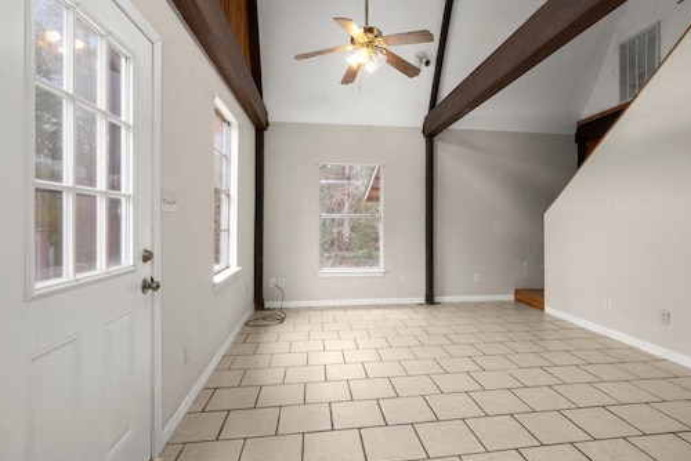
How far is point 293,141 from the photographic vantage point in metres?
4.92

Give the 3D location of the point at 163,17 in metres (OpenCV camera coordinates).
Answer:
(-0.94, -1.12, 1.86)

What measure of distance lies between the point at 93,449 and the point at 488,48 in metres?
5.12

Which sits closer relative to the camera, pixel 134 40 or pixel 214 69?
pixel 134 40

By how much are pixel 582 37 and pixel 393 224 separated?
3.65m

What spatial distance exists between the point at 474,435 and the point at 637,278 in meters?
2.51

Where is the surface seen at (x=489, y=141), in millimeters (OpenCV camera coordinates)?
(2249, -1375, 5223)

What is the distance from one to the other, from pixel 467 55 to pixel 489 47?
29 cm

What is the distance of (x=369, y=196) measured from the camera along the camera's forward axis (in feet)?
16.7

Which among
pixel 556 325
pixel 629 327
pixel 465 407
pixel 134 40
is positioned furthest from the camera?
pixel 556 325

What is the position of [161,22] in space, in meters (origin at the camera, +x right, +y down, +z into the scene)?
(-0.94, -1.07, 1.83)

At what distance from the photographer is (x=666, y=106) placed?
287 centimetres

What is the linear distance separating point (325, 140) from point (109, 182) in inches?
148

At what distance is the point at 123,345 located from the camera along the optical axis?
148 cm

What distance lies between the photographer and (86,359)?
1250mm

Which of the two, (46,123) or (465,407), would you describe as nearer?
(46,123)

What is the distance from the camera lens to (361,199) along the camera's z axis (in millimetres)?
5089

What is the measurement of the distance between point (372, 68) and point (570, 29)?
1.47 m

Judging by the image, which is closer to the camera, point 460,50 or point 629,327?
point 629,327

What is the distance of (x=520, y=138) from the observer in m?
5.29

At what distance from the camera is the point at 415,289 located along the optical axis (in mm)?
5095

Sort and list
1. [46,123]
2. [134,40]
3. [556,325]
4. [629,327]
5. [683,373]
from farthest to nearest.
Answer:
[556,325], [629,327], [683,373], [134,40], [46,123]

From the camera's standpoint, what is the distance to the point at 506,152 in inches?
207
